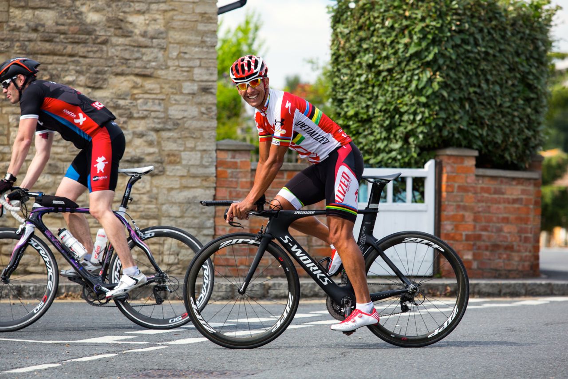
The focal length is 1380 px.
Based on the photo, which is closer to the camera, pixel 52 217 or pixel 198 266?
pixel 198 266

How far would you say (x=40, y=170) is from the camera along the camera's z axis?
11391 mm

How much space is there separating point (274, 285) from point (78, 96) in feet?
16.7

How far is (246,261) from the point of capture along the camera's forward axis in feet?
36.3

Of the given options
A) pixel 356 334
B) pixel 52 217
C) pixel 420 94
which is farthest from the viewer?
pixel 420 94

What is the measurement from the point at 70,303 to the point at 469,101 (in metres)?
7.16

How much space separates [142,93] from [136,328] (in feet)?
24.4

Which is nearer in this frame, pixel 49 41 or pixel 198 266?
pixel 198 266

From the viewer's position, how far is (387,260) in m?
10.1

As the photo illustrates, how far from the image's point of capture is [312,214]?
991 cm

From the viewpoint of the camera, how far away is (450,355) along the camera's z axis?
9.42 m

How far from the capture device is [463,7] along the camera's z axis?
19.1 m

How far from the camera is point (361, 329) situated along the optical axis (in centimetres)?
1190

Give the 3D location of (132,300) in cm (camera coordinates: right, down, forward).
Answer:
(-127, 93, 1162)

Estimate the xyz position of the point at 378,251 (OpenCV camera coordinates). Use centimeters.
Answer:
(68, 45, 999)

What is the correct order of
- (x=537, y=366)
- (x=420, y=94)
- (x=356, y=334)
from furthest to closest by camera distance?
(x=420, y=94) > (x=356, y=334) > (x=537, y=366)

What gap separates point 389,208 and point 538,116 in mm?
3260

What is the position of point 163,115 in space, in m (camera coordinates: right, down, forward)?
(-1.63, -1.00, 18.70)

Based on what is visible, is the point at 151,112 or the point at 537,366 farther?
the point at 151,112

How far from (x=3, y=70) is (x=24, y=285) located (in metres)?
2.12

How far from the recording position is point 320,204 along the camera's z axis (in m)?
19.0

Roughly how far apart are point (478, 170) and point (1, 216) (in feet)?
31.7

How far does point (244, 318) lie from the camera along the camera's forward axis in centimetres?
1092
